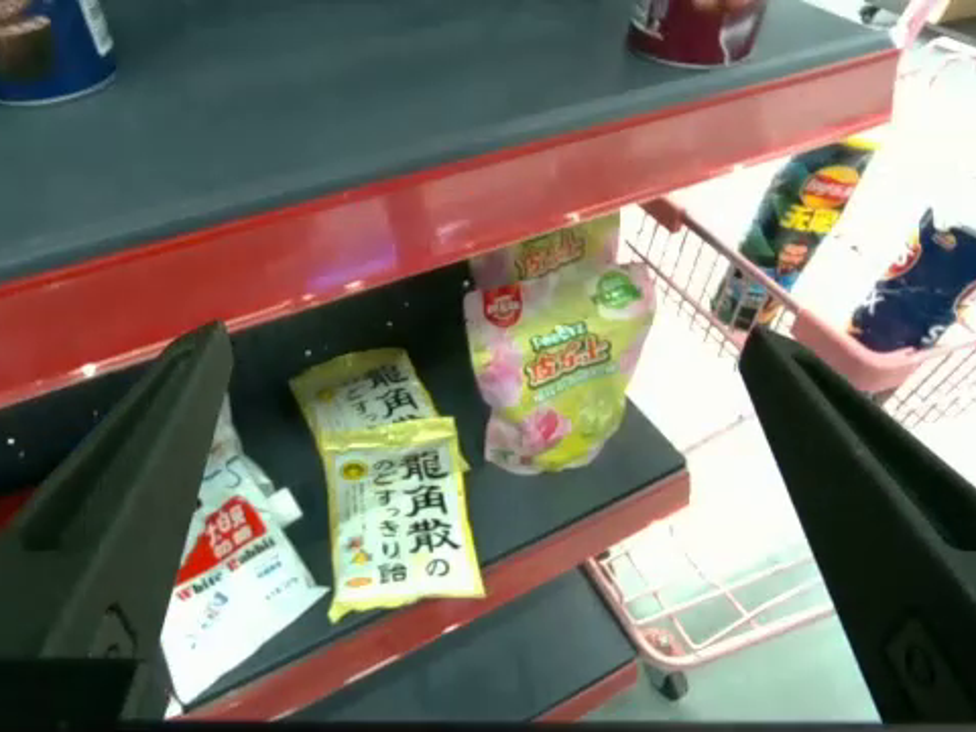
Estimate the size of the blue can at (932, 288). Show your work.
True span ~ 9.9 cm
Edge pixels: (889, 350), (974, 231)
Apparent span = sqrt((974 - 889)**2 + (350 - 231)**2) = 146 px
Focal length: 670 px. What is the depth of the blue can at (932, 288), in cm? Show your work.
Distance = focal length * true span / apparent span = 670 * 9.9 / 146 = 45.4 cm
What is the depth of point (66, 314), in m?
0.232
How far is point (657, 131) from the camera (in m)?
0.311
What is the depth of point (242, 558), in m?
0.565
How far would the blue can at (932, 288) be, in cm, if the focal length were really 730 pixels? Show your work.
Distance = focal length * true span / apparent span = 730 * 9.9 / 146 = 49.5 cm
